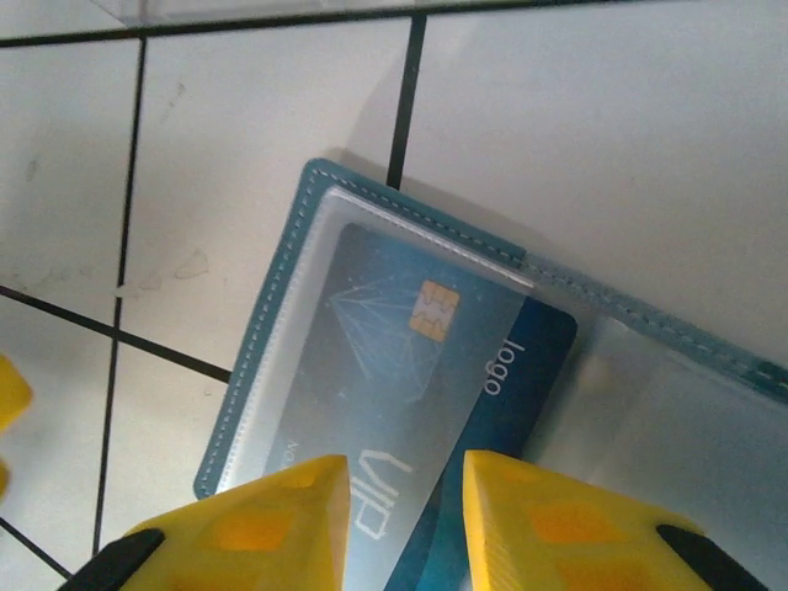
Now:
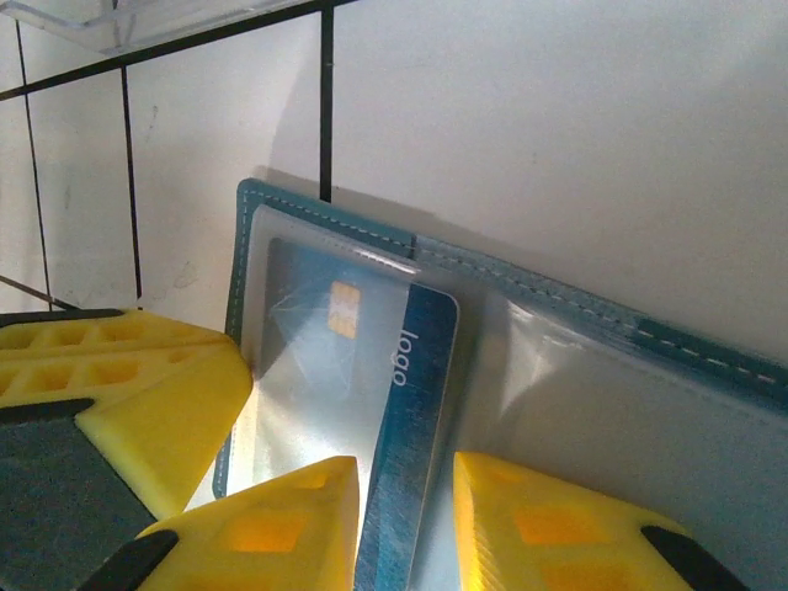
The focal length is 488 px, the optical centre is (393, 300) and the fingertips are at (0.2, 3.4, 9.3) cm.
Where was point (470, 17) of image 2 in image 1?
[575, 47]
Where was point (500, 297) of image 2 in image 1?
[609, 322]
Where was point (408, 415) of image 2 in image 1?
[495, 425]
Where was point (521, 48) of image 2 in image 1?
[628, 80]
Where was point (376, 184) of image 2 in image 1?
[459, 185]
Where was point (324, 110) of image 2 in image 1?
[402, 112]
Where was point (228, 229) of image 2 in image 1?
[261, 220]
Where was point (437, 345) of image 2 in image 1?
[546, 360]
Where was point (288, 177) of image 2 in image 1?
[368, 165]
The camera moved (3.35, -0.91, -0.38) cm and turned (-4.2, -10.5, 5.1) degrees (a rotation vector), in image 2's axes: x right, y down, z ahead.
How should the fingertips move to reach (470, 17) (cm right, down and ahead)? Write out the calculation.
In image 1: (575, 47)
Lens distortion: small
Corrected for the turn = (575, 47) rotated by (4.2, 10.5, -5.1) degrees = (668, -48)
Disparity in x = 668 - 470 = 198 px
Pixels from centre = 668 - 393 = 275 px
Depth = (focal length * move right - pixels from centre * move ahead) / disparity = (488 * 3.35 - 275 * (-0.38)) / 198 = (1634.8 - (-104.5)) / 198 = 1739.3 / 198 = 8.8 cm
Right of the camera = (x - centre x) * depth / focal length = (470 - 393) * 8.8 / 488 = 1.4 cm
Down from the camera = (y - centre y) * depth / focal length = (17 - 300) * 8.8 / 488 = -5.1 cm
From the fingertips = (right, down, depth) - fingertips = (1.4, -5.1, 8.8) - (0.2, 3.4, 9.3) = (1.2, -8.5, -0.5) cm
Between the fingers? no
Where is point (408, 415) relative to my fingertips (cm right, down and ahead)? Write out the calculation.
In image 1: (495, 425)
Lens distortion: small
Corrected for the turn = (495, 425) rotated by (4.2, 10.5, -5.1) degrees = (601, 380)
Disparity in x = 601 - 408 = 193 px
Pixels from centre = 601 - 393 = 208 px
Depth = (focal length * move right - pixels from centre * move ahead) / disparity = (488 * 3.35 - 208 * (-0.38)) / 193 = (1634.8 - (-79.04)) / 193 = 1713.84 / 193 = 8.9 cm
Right of the camera = (x - centre x) * depth / focal length = (408 - 393) * 8.9 / 488 = 0.3 cm
Down from the camera = (y - centre y) * depth / focal length = (415 - 300) * 8.9 / 488 = 2.1 cm
From the fingertips = (right, down, depth) - fingertips = (0.3, 2.1, 8.9) - (0.2, 3.4, 9.3) = (0.1, -1.3, -0.4) cm
Between the fingers? maybe
